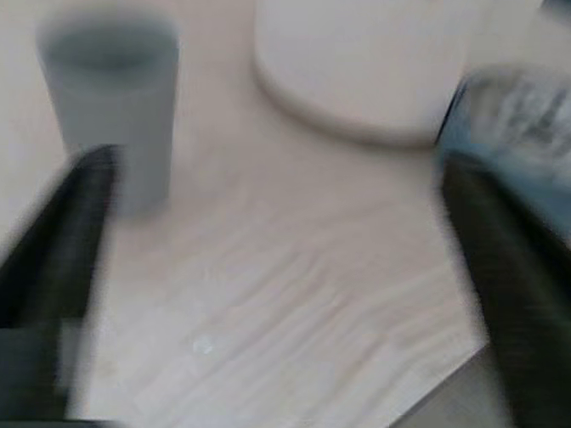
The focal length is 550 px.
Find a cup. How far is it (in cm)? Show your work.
Pixel: (111, 92)
Endpoints: (58, 123), (176, 101)
Apparent size = √((176 − 58)² + (123 − 101)²) = 120 px
Real size ≈ 6.8 cm
Distance from the camera = focal length × real size ÷ apparent size = 550 × 6.8 ÷ 120 = 31.2 cm
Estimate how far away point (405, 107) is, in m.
0.405
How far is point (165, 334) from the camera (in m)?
0.306
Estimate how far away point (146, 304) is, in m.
0.318
